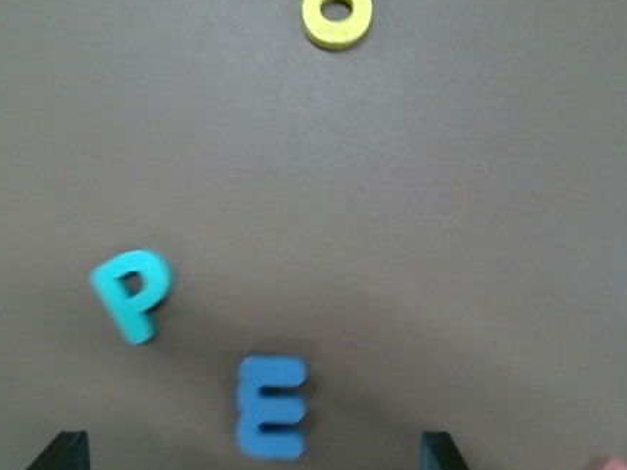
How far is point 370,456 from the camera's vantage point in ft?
0.699

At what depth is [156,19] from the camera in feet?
0.657

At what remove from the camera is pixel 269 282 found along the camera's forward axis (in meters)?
0.208

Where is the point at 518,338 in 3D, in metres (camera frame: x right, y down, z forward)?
(0.076, 0.038, 0.211)

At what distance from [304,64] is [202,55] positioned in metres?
0.037

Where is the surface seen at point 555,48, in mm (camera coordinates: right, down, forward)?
(87, -67, 204)

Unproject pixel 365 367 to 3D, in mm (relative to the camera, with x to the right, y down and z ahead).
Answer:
(19, 49, 211)

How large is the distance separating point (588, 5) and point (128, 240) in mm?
187

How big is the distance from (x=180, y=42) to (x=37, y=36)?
0.053 metres

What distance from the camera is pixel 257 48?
0.662 feet

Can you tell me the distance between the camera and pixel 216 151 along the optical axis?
0.669 ft

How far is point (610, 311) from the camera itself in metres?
0.211

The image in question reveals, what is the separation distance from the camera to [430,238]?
208 millimetres

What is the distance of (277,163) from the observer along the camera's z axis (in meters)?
0.205

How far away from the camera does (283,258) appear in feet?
0.680

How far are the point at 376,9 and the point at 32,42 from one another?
126 millimetres

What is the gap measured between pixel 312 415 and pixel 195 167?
0.336 feet
